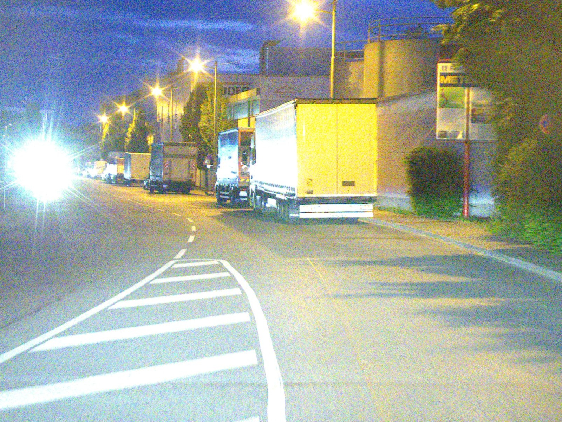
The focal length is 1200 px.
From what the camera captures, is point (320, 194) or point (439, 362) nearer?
point (439, 362)

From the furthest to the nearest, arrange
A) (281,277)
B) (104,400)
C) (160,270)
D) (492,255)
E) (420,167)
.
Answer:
(420,167)
(492,255)
(160,270)
(281,277)
(104,400)

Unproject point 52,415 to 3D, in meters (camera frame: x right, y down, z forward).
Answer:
(-1.48, 1.31, 7.80)

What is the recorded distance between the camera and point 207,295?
15619 millimetres

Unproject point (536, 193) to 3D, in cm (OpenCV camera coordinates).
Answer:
(608, -41, 2869)

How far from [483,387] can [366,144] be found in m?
28.9

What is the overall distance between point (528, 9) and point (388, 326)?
12.1m

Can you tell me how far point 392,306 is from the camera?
1461 cm

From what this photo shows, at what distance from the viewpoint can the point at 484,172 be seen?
4085cm

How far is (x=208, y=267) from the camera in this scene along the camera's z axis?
20406mm

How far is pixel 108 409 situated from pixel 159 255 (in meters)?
15.4

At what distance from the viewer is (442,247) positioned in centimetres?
2557

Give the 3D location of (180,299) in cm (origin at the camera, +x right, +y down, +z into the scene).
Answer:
(-127, 111, 1519)

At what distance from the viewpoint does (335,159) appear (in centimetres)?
3770

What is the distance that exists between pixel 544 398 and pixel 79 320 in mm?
6090

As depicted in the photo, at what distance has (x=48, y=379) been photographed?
357 inches

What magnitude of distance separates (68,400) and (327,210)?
29.8 metres

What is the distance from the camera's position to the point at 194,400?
27.6 feet

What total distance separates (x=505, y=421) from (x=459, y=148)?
34.0 m

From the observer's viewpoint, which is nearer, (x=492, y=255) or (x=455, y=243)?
(x=492, y=255)

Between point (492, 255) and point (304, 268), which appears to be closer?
point (304, 268)

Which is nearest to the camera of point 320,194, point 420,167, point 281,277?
point 281,277

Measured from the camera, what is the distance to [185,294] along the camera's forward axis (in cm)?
1568
